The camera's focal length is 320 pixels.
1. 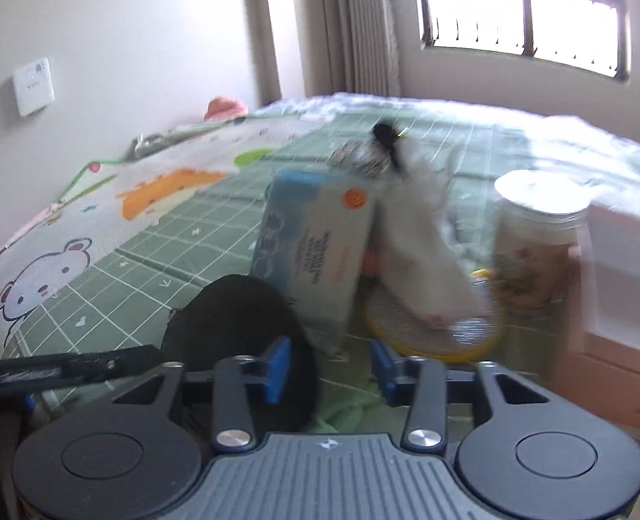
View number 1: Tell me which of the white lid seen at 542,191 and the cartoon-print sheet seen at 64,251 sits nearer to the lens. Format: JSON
{"value": "white lid"}

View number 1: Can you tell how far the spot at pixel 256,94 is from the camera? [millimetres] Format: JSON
{"value_mm": 1490}

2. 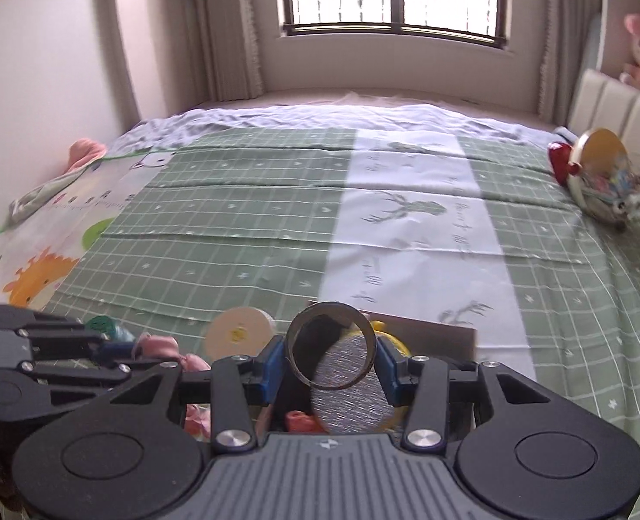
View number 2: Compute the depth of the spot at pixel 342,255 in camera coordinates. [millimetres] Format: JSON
{"value_mm": 525}

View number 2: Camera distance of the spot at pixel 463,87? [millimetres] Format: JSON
{"value_mm": 1674}

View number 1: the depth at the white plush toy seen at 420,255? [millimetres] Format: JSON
{"value_mm": 229}

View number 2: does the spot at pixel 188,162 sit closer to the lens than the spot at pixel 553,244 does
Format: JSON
{"value": false}

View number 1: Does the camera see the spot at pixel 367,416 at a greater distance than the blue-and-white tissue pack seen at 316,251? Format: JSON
{"value": false}

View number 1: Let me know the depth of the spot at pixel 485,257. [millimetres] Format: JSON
{"value_mm": 299}

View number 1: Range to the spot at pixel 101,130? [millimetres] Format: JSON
{"value_mm": 899}

